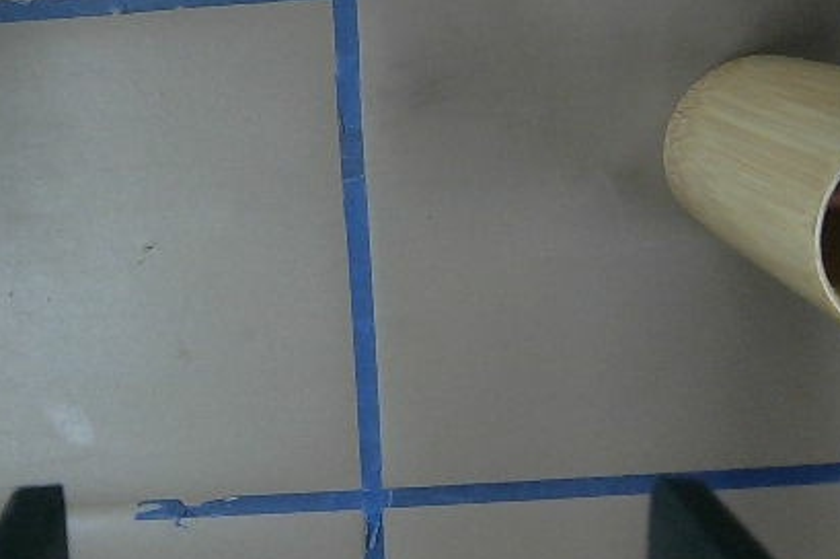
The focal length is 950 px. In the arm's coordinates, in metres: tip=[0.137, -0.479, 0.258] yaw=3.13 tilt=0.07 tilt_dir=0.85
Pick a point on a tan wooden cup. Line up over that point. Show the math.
Tan wooden cup: pixel (773, 132)
Going straight down, the gripper lands at: (336, 204)
Error right in the image ≈ 0.148 m
Error up in the image ≈ 0.041 m
Image right, in the arm's axes = (cos(yaw), sin(yaw)) = (cos(3.13), sin(3.13)) = (-1.000, 0.012)
Image up, in the arm's axes = (-sin(yaw), cos(yaw)) = (-0.012, -1.000)
Move = error right * image right + error up * image up = 0.148 * (-1.000, 0.012) + 0.041 * (-0.012, -1.000) = (-0.148, -0.039) m
Target = tip + move = (0.137, -0.479) + (-0.148, -0.039) = (-0.011, -0.518) m
Length of the move = sqrt((-0.148)^2 + (-0.039)^2) = 0.153 m
Lined up to begin with (within 0.02 m)? 0.153 >= 0.02, so no
